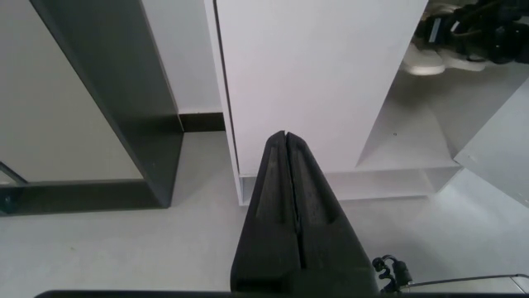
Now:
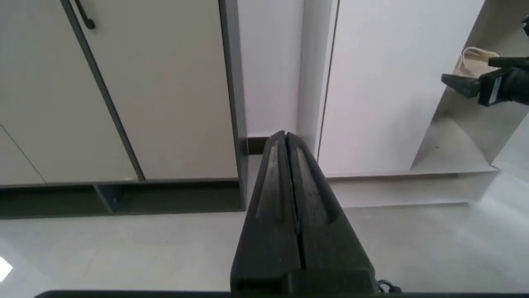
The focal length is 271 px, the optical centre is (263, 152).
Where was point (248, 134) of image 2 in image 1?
[179, 110]
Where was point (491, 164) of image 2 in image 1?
[453, 158]
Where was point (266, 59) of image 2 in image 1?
[180, 17]
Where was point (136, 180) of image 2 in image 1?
[14, 183]
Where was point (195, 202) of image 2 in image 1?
[109, 198]
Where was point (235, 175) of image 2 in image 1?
[138, 176]
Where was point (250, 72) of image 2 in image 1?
[162, 35]
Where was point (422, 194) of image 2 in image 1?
[375, 186]
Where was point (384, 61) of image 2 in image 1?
[303, 38]
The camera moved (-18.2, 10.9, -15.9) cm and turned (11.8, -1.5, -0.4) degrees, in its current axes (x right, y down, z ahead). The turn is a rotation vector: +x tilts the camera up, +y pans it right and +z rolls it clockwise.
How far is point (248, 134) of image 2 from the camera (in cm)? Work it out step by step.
In image 1: (179, 110)
Lens distortion: small
Without the rotation = (179, 110) rotated by (-11.8, 1.5, 0.4) degrees = (188, 166)
Disparity in x = 188 - 248 = -60 px
Pixels from centre = 188 - 263 = -75 px
Depth = (focal length * move right - pixels from centre * move ahead) / disparity = (271 * (-18.2) - (-75) * (-15.9)) / (-60) = (-4932.2 - 1192.5) / (-60) = -6124.7 / (-60) = 102.1 cm
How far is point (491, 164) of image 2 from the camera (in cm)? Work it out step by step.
In image 1: (453, 158)
Lens distortion: small
Without the rotation = (453, 158) rotated by (-11.8, 1.5, 0.4) degrees = (469, 217)
Disparity in y = 217 - 164 = 53 px
Pixels from centre = 217 - 152 = 65 px
Depth = (focal length * move down - pixels from centre * move ahead) / disparity = (271 * 10.9 - 65 * (-15.9)) / 53 = (2953.9 - (-1033.5)) / 53 = 3987.4 / 53 = 75.2 cm
